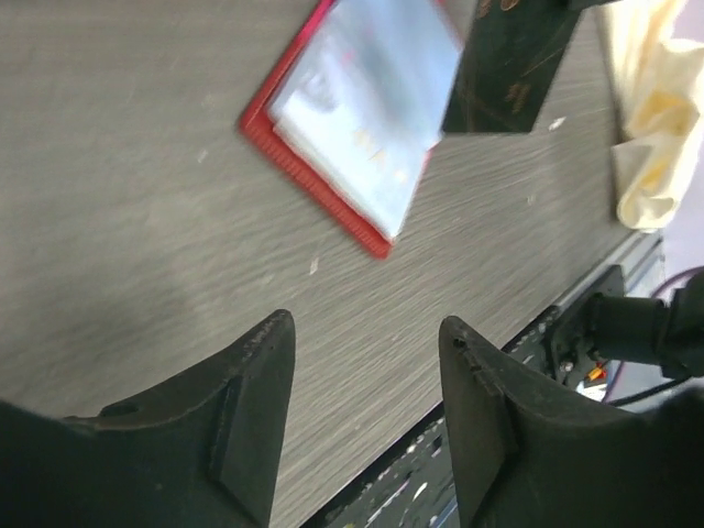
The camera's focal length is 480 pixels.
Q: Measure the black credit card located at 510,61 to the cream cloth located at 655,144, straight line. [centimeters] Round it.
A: approximately 39 centimeters
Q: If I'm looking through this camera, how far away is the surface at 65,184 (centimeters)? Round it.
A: approximately 16 centimeters
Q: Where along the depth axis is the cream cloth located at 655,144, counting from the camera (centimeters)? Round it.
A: approximately 50 centimeters
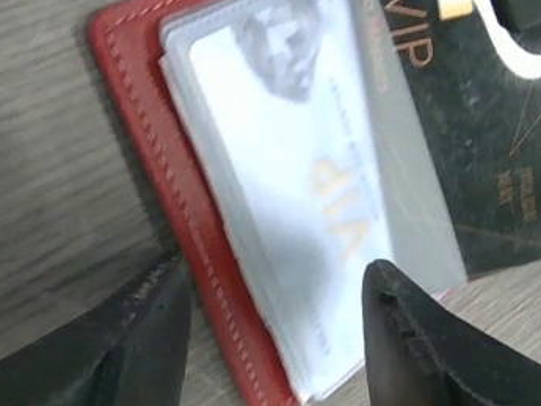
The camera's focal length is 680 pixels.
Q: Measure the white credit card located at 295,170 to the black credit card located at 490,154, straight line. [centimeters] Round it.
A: approximately 5 centimeters
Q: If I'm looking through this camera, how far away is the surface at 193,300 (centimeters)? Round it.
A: approximately 16 centimeters
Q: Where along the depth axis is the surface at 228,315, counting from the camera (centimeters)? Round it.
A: approximately 16 centimeters
